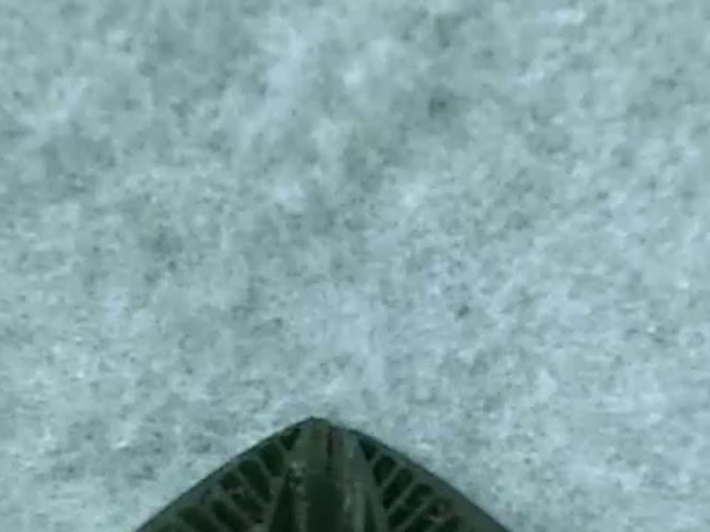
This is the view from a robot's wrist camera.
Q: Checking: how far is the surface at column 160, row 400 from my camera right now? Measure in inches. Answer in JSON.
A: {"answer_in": 4.5}
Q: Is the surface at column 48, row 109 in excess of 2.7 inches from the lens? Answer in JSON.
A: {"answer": true}
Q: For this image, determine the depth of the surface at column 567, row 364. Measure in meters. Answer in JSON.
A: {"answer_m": 0.108}
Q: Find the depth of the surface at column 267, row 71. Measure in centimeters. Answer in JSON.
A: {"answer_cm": 10.3}
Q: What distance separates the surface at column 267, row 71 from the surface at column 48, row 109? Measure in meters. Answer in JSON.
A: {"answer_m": 0.029}
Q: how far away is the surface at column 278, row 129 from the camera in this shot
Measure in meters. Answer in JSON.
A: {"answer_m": 0.104}
